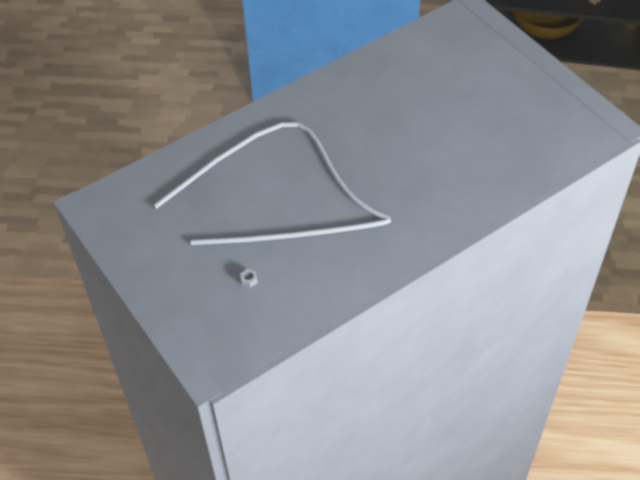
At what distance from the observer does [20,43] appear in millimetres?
2718

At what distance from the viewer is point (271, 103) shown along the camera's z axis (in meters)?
0.73

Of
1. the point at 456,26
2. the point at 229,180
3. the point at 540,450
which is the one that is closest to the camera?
the point at 229,180

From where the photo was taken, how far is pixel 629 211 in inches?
92.00

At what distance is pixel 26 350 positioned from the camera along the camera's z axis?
1.34m

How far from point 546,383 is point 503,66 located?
1.125 feet

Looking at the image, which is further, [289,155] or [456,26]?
[456,26]

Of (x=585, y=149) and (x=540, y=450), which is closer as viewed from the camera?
(x=585, y=149)

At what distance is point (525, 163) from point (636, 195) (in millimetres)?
1776

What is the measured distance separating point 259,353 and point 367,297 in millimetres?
76

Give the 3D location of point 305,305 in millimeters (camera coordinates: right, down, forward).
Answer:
(-9, 40, 627)

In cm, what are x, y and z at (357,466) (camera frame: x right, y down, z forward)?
(3.0, 17.8, 80.1)

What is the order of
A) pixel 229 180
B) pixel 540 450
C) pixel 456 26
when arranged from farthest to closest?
pixel 540 450 > pixel 456 26 > pixel 229 180

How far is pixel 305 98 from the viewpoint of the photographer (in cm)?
73.3

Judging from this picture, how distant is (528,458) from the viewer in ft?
3.62

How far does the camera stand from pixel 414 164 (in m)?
0.69

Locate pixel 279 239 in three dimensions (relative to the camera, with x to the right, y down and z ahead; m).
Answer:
(-0.026, 0.000, 0.658)

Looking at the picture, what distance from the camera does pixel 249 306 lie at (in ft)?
2.06

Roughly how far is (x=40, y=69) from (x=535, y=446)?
1957 mm

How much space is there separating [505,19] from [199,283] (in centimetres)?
32.5

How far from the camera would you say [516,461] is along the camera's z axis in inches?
42.62

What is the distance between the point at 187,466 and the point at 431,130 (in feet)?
1.01
